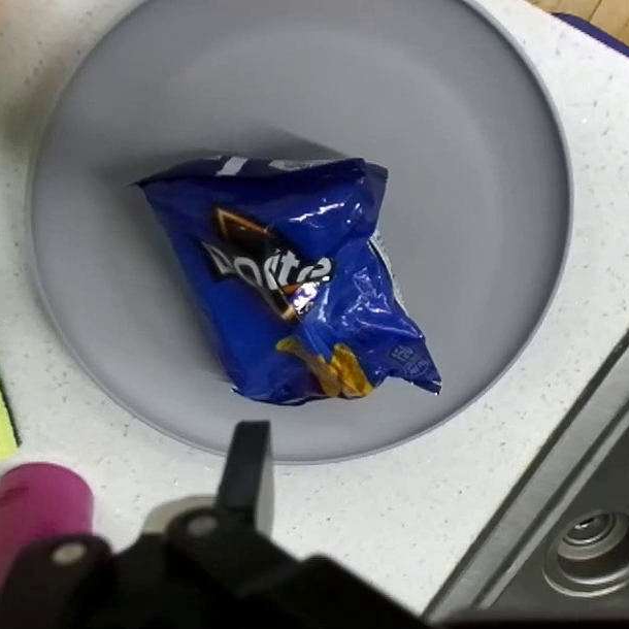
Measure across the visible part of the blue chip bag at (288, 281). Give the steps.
True size: about 12.0 cm
Opposite edges: (257, 160), (319, 399)
Size in the image = sqrt((319 - 257)^2 + (399 - 160)^2) = 247 px
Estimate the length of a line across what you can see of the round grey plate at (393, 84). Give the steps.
True size: about 26.2 cm
Opposite edges: (32, 230), (567, 230)
Size in the image = 567 - 32 = 535 px
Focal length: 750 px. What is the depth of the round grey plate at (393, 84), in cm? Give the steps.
Depth = focal length * true size / size in the image = 750 * 26.2 / 535 = 36.7 cm
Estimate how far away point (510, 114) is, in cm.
35.4
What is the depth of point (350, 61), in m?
0.340
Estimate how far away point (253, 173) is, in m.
0.325
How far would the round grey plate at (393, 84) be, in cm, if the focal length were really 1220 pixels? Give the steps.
Depth = focal length * true size / size in the image = 1220 * 26.2 / 535 = 59.7 cm
